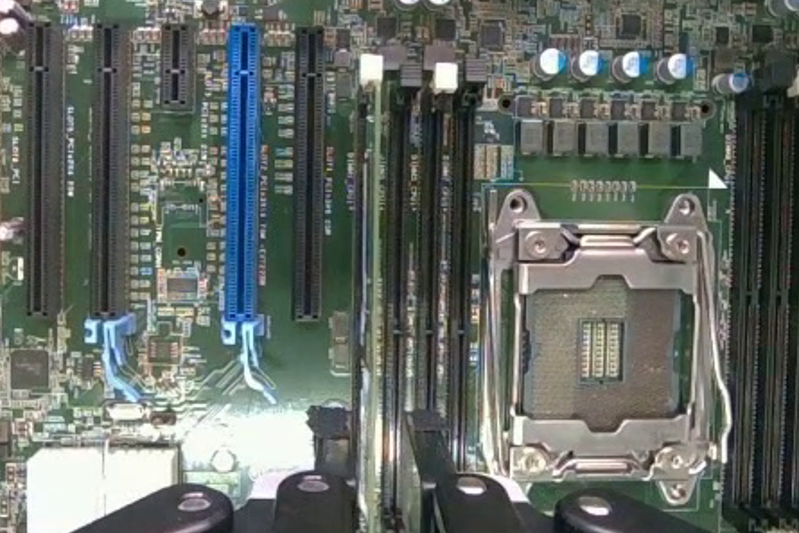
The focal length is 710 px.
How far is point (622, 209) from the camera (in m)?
0.232
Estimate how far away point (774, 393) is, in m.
0.232
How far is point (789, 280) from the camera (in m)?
0.232
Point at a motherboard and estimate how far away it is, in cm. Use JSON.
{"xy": [264, 148], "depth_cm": 22.6}
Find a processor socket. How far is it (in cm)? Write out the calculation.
Pixel: (604, 381)
Endpoints: (604, 478), (610, 223)
Size in the image = √((610 - 604)² + (478 - 223)²) = 255 px
True size ≈ 8.3 cm
Depth = focal length · true size / size in the image = 710 · 8.3 / 255 = 23.1 cm
